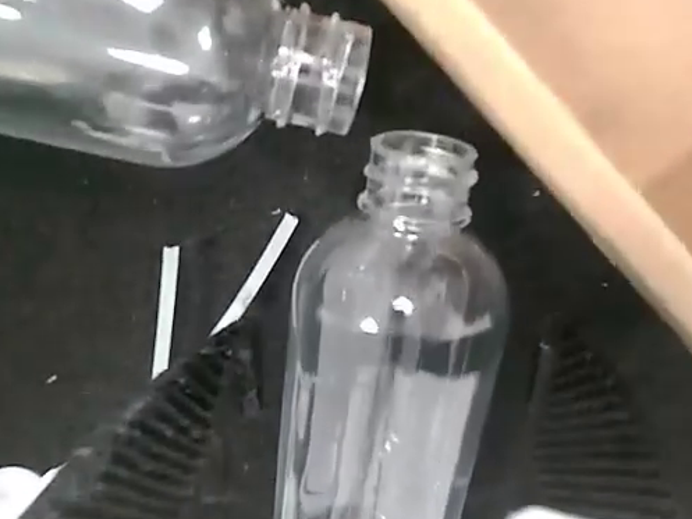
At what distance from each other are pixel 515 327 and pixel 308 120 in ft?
0.25

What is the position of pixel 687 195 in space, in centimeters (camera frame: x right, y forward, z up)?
(6.6, 12.6, 1.2)

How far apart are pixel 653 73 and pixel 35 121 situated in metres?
0.11

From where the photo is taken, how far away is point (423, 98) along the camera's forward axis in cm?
12.8

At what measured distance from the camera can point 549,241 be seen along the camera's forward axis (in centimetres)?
14.1

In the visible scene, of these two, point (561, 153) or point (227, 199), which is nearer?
point (561, 153)

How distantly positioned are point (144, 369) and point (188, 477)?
0.218 ft

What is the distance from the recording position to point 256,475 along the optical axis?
167 mm

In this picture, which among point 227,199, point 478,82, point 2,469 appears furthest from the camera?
point 2,469

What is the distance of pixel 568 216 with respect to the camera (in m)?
0.14

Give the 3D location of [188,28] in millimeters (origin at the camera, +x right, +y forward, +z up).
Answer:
(-24, 94, 35)

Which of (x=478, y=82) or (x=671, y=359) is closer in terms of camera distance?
(x=478, y=82)

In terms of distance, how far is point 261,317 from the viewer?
0.15m

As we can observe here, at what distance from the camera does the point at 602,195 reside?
3.11 inches

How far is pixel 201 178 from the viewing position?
13.4cm

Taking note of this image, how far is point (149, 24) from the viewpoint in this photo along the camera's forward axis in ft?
0.30

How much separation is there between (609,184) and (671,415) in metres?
0.11

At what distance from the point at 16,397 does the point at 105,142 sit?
86 mm

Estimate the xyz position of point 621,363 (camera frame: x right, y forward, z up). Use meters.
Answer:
(0.065, 0.154, -0.025)

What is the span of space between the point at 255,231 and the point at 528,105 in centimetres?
7.7

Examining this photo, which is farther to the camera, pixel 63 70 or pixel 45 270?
pixel 45 270

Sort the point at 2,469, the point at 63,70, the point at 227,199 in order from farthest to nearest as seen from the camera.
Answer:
the point at 2,469
the point at 227,199
the point at 63,70

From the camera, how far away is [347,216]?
13.7 cm
